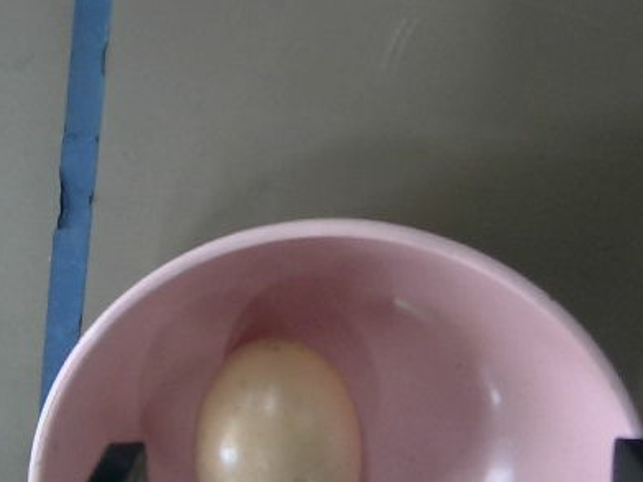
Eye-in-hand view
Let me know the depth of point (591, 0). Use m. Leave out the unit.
0.192

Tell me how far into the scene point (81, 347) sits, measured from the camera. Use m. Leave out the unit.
0.161

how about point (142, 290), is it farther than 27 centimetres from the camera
nope

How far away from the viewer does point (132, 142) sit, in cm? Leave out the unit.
20.6

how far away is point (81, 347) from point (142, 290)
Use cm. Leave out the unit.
1.9

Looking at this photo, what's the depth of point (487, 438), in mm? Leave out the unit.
210

